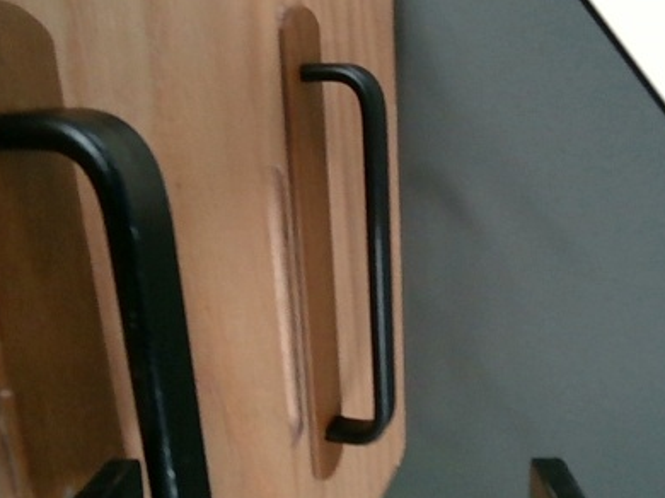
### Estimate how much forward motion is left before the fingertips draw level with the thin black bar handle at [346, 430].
Around 14.3 cm.

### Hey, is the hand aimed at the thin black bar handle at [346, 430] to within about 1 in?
No.

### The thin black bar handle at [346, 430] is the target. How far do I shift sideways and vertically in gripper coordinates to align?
0.2 cm to the left, then 5.1 cm down.

